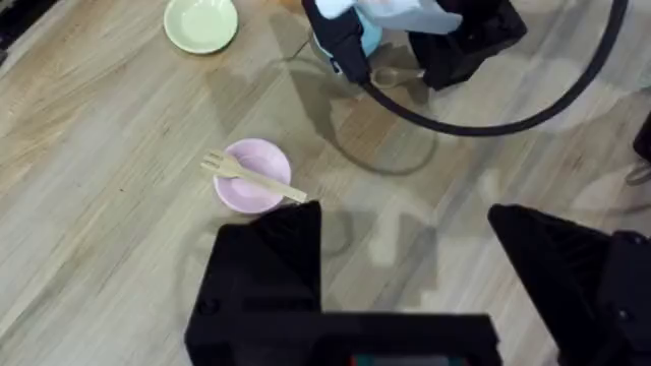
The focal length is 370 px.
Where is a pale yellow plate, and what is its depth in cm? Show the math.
Pixel: (201, 22)
Edge pixels: (164, 27), (238, 27)
Apparent size = 238 - 164 = 74 px
Actual size ≈ 8.0 cm
Distance from the camera = focal length · actual size / apparent size = 370 · 8.0 / 74 = 40.0 cm
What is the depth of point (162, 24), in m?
0.414
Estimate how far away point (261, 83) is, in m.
0.412
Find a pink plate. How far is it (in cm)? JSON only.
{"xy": [236, 191], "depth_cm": 38.7}
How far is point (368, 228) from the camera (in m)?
0.395
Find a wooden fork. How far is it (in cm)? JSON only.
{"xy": [250, 177], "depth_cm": 38.0}
